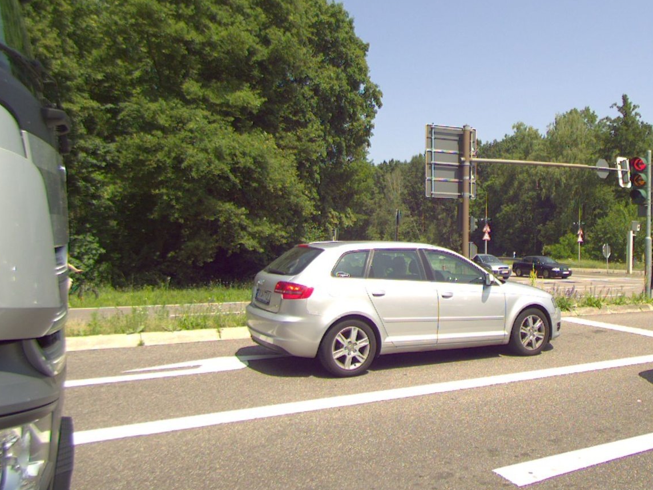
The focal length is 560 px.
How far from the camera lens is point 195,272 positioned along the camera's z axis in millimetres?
27635

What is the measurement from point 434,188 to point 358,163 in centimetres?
1605

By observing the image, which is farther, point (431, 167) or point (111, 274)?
point (111, 274)

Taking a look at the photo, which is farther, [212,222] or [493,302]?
[212,222]

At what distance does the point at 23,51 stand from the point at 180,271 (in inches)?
980

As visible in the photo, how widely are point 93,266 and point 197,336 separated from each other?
17.6 meters

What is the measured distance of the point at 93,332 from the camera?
777cm

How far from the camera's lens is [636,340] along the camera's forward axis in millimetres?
7624

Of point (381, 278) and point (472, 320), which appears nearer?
point (381, 278)

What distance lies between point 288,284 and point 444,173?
1814 cm

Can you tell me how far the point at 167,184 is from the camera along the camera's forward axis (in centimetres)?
2233

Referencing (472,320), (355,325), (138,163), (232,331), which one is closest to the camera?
(355,325)

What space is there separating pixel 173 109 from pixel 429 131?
979 centimetres

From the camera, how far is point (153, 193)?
22429 mm

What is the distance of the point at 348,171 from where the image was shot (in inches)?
1411

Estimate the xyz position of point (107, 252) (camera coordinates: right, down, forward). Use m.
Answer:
(-8.91, 0.30, 25.05)

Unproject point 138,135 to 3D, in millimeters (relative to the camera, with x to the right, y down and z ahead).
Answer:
(-6619, -3775, 21476)

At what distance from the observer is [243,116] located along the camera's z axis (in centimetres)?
2480

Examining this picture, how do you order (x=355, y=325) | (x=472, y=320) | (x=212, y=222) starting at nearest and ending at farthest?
(x=355, y=325) < (x=472, y=320) < (x=212, y=222)

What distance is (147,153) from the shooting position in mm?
20622

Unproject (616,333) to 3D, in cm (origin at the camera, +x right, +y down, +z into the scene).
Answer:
(448, 133, 816)

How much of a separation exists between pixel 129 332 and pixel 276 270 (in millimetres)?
2762

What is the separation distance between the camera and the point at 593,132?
70.3 meters
